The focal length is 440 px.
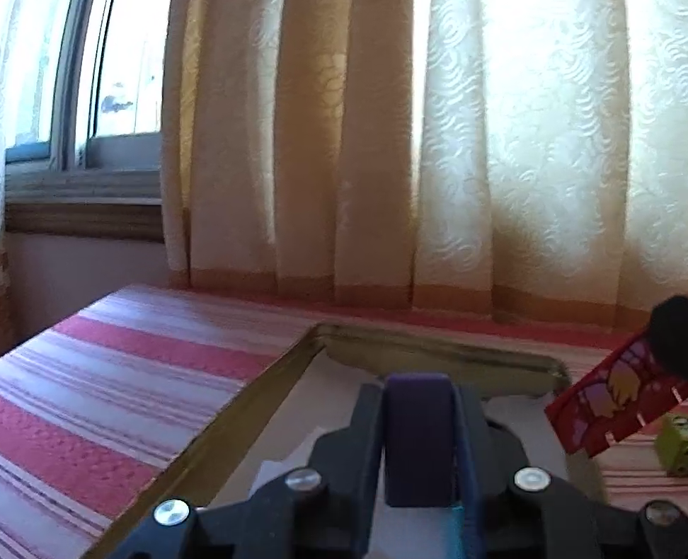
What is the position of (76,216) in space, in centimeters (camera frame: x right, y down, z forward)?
(-45.2, -10.3, 61.8)

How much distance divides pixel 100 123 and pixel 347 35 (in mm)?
581

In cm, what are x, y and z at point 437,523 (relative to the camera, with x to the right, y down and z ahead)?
(4.5, 12.8, 19.7)

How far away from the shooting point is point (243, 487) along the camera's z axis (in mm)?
217

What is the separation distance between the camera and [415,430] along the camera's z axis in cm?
10.9

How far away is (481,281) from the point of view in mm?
474

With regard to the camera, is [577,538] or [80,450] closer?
[577,538]

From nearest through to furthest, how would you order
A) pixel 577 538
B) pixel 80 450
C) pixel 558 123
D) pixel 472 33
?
pixel 577 538, pixel 80 450, pixel 472 33, pixel 558 123

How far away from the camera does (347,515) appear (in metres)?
0.072

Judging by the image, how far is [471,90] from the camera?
39.6cm

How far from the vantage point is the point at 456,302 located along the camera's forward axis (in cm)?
48.7

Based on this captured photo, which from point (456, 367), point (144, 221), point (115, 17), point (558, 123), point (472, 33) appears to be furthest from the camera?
point (115, 17)

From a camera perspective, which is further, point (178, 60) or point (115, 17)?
point (115, 17)

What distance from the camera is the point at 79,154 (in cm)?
69.4

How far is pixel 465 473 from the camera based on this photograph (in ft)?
0.277

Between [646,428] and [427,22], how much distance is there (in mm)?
455

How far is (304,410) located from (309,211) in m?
0.258

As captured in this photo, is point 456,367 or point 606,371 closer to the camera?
point 606,371

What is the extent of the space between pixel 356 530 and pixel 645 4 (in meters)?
0.579

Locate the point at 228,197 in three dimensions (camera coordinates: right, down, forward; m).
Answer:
(-0.140, -0.097, 0.500)

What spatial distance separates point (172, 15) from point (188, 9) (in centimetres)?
2.3

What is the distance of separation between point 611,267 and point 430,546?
0.398 m

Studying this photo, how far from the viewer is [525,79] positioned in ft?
1.378
